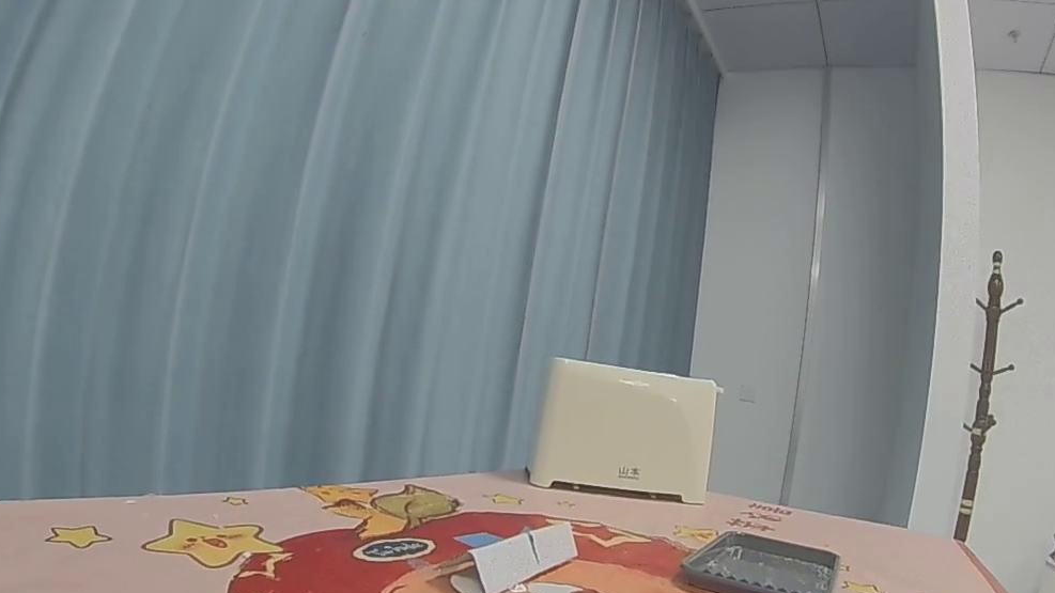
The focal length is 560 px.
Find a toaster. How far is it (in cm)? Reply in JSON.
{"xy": [615, 427], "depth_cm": 67.9}
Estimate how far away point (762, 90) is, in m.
2.915
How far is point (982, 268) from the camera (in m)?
2.279
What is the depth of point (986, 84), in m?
2.311
